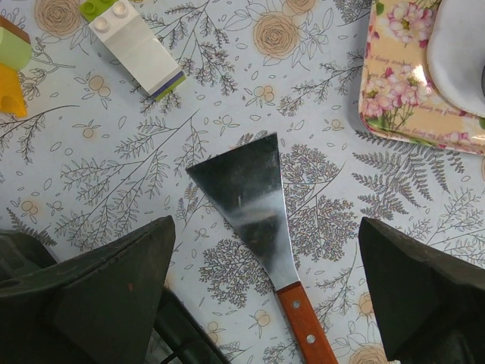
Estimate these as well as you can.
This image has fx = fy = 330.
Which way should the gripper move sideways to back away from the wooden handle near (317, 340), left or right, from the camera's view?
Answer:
left
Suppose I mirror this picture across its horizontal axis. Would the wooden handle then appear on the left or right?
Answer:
right
